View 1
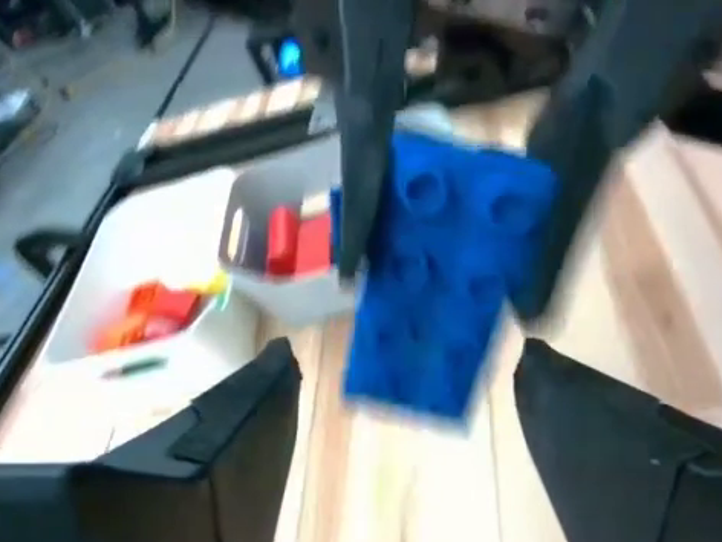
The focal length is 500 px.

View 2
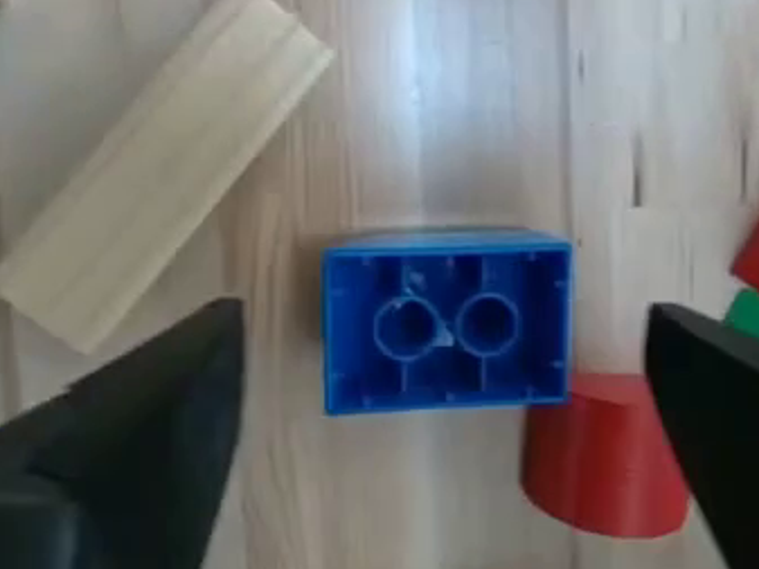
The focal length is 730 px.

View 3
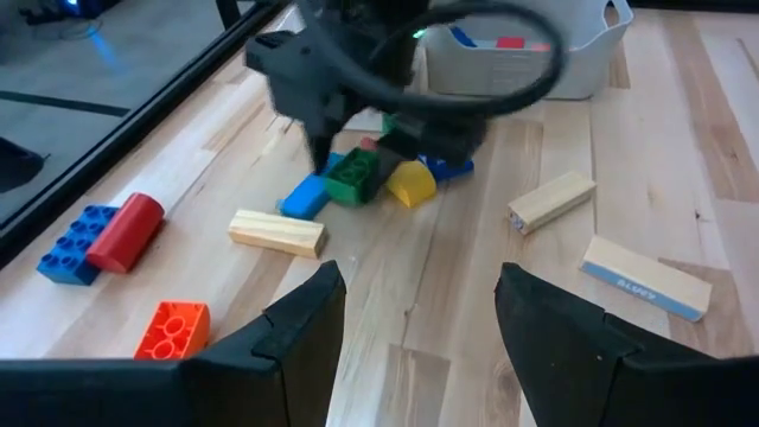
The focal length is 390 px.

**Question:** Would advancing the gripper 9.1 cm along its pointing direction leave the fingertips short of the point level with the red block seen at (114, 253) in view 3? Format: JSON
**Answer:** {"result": true}

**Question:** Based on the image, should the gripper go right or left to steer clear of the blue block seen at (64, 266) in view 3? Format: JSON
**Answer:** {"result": "right"}

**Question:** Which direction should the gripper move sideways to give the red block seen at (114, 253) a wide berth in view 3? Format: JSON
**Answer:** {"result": "right"}

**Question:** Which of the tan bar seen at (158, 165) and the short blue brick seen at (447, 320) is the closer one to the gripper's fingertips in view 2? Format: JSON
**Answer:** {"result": "short blue brick"}

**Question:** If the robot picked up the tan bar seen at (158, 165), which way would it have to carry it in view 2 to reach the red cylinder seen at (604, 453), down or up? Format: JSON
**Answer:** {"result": "down"}

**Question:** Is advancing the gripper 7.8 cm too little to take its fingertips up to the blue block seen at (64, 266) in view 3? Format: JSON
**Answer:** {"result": true}

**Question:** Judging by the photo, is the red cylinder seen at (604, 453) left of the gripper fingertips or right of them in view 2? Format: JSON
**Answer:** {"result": "right"}

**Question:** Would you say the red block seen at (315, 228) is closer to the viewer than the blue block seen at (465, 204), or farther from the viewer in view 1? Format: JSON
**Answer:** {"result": "farther"}

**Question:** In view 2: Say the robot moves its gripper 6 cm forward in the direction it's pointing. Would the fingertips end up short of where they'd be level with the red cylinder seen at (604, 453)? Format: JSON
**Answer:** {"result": false}

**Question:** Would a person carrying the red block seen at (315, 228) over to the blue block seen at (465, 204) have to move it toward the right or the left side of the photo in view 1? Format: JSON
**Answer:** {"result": "right"}

